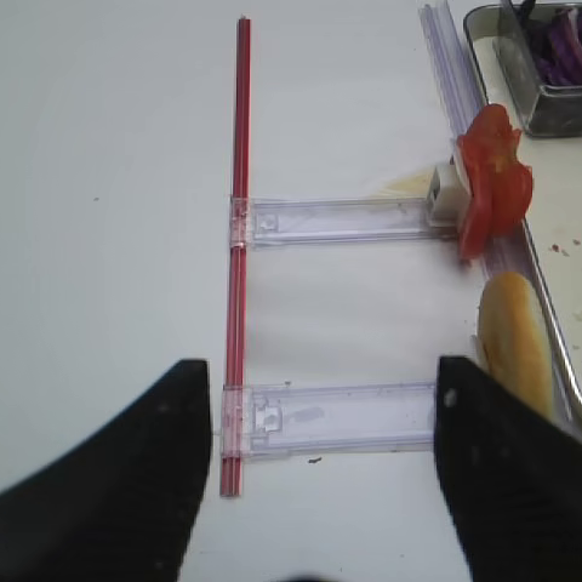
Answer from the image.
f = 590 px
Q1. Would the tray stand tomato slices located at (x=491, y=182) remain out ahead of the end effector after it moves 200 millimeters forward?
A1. yes

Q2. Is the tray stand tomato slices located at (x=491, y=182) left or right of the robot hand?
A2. right

